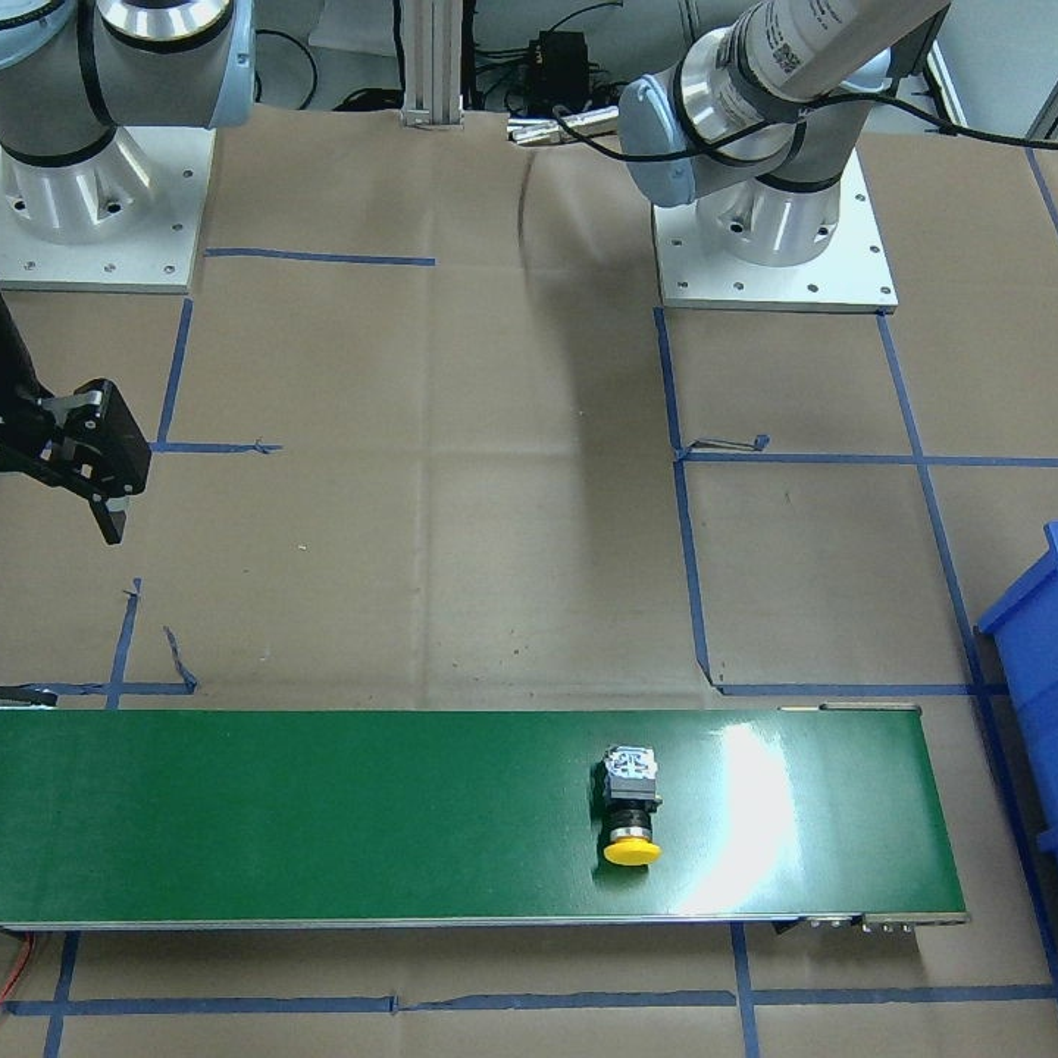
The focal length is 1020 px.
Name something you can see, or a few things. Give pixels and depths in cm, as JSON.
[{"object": "red black conveyor wire", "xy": [27, 936], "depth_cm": 72.1}]
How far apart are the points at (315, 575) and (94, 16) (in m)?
0.530
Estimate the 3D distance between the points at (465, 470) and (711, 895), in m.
0.438
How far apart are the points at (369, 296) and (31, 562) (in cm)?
42.3
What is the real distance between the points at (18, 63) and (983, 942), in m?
1.076
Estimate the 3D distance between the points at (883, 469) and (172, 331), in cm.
71.8
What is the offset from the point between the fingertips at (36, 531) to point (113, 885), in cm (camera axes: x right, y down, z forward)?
-0.2, 24.1, 12.0
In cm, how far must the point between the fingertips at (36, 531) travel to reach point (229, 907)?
29.1
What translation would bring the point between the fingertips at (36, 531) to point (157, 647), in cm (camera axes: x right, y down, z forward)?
-2.7, 9.6, 28.5
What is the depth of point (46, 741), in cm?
74.5
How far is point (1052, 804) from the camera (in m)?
0.813
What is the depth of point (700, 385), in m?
1.032
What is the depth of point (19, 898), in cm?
69.2
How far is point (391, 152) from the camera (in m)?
1.169
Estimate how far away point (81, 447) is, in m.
0.535
